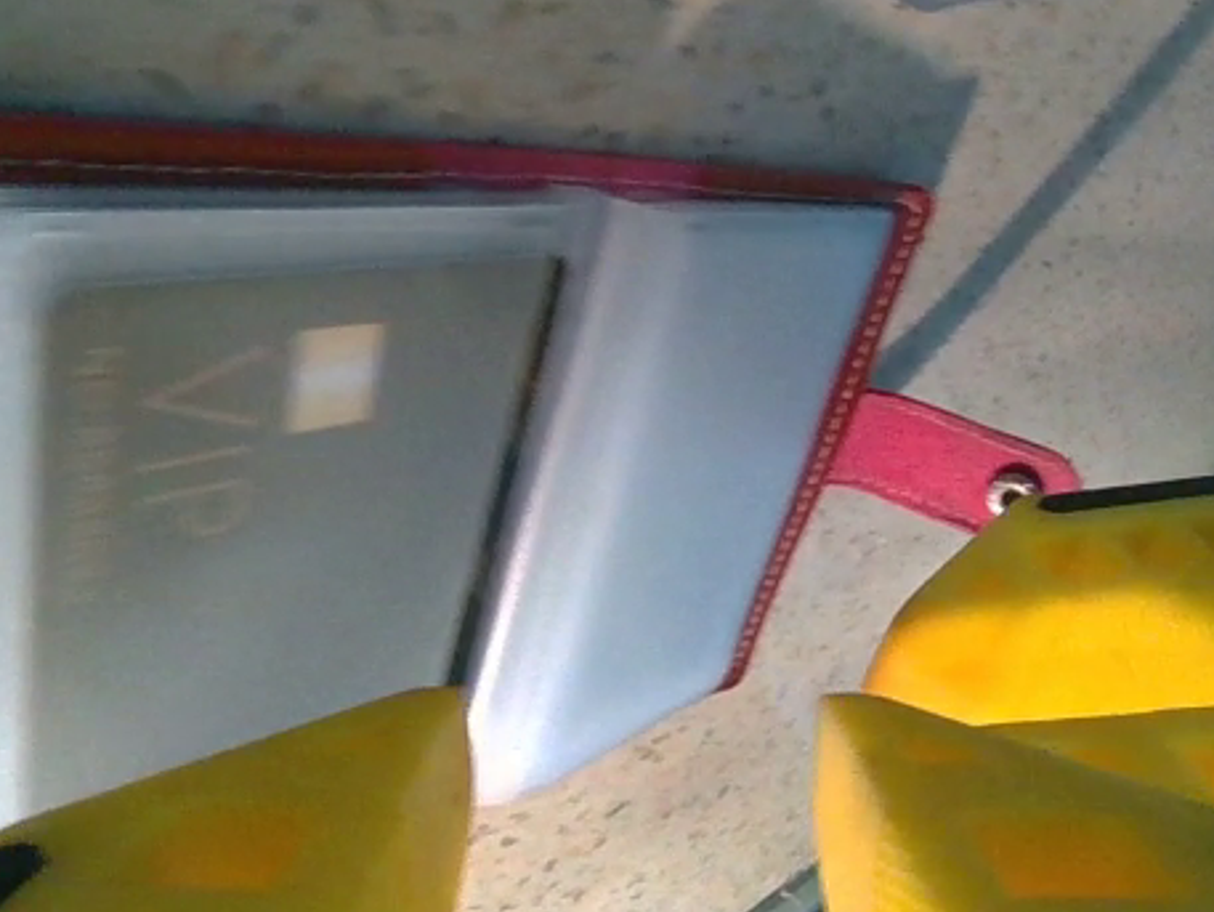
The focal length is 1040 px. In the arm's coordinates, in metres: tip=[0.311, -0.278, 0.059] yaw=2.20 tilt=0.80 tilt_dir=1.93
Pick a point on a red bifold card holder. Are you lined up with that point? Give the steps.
Red bifold card holder: at (197, 440)
Where the gripper would land if it went straight down: (406, 528)
Error right in the picture ≈ -0.017 m
Error up in the picture ≈ 0.024 m
Picture right, in the arm's axes = (cos(yaw), sin(yaw)) = (cos(2.20), sin(2.20)) = (-0.589, 0.808)
Picture up, in the arm's axes = (-sin(yaw), cos(yaw)) = (-0.808, -0.589)
Move = error right * picture right + error up * picture up = -0.017 * (-0.589, 0.808) + 0.024 * (-0.808, -0.589) = (-0.009, -0.028) m
Target = tip + move = (0.311, -0.278) + (-0.009, -0.028) = (0.302, -0.306) m
Length of the move = sqrt((-0.009)^2 + (-0.028)^2) = 0.029 m
Lined up (within 0.02 m)? 0.029 >= 0.02, so no
